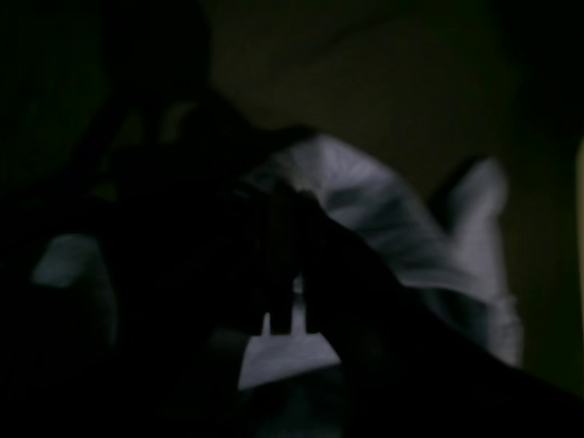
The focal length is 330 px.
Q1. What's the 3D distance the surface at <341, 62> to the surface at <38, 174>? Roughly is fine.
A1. ~15 centimeters.

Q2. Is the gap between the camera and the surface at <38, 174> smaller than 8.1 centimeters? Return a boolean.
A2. False

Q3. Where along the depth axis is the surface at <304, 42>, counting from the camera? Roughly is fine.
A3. ~17 centimeters.

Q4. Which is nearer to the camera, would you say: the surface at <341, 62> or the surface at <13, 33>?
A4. The surface at <13, 33>.

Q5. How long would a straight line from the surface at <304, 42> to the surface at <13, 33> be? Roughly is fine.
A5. ~12 centimeters.

